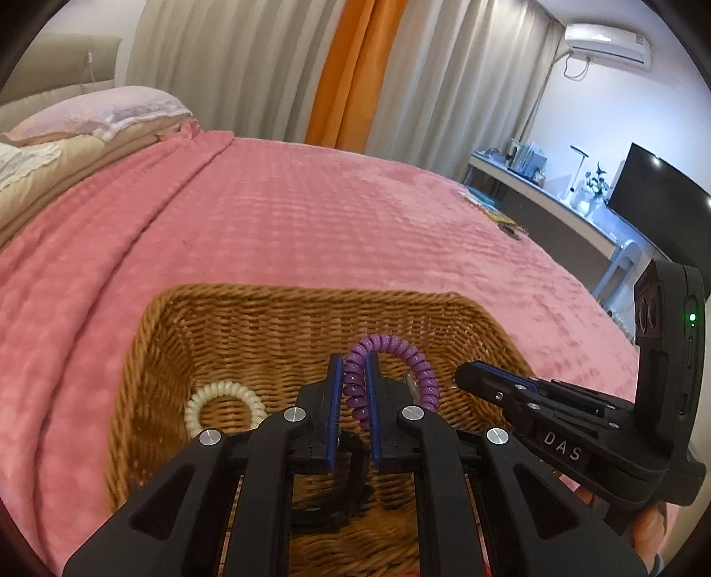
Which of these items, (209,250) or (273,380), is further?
(209,250)

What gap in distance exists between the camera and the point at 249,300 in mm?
185

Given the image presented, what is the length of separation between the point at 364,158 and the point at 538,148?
5.402 feet

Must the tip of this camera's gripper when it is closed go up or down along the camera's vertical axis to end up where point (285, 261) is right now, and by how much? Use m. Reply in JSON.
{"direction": "up", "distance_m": 0.075}

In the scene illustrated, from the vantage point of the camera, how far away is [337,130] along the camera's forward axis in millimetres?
1552

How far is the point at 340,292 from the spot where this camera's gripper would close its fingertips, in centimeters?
8.9

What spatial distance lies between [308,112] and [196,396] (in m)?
1.771

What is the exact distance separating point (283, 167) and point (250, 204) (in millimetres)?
306

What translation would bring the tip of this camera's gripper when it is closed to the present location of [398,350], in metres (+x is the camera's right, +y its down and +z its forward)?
(0.023, -0.005, 0.009)

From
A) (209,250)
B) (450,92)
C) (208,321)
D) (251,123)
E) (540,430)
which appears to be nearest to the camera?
(540,430)

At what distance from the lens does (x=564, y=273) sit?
2.180ft

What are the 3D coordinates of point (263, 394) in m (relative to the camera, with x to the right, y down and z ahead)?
(-0.066, 0.072, 0.178)

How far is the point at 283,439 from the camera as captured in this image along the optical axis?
0.065 meters

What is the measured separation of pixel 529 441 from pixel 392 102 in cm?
199.2

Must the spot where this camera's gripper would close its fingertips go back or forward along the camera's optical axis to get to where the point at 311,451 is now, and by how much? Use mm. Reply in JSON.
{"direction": "back", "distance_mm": 65}

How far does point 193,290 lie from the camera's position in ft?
0.552

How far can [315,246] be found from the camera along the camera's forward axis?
370 millimetres

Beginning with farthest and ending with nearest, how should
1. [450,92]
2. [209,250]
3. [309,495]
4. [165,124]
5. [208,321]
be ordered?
1. [450,92]
2. [165,124]
3. [209,250]
4. [208,321]
5. [309,495]

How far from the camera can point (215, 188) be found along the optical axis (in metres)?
0.465

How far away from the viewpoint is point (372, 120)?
5.238 ft

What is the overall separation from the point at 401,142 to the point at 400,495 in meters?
2.024

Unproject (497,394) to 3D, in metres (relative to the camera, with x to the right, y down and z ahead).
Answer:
(0.081, 0.057, 0.132)

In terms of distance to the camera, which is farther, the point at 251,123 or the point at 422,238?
the point at 251,123

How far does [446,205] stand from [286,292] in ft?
2.368

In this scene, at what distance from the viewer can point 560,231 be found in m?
1.405

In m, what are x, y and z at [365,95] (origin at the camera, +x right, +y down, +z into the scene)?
(0.068, -1.297, 1.445)
